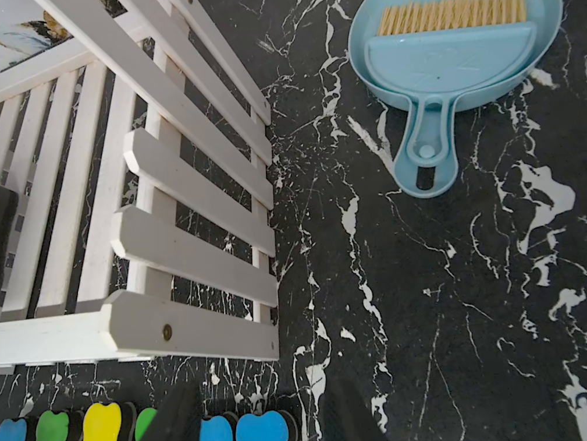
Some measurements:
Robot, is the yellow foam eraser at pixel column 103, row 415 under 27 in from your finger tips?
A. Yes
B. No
A
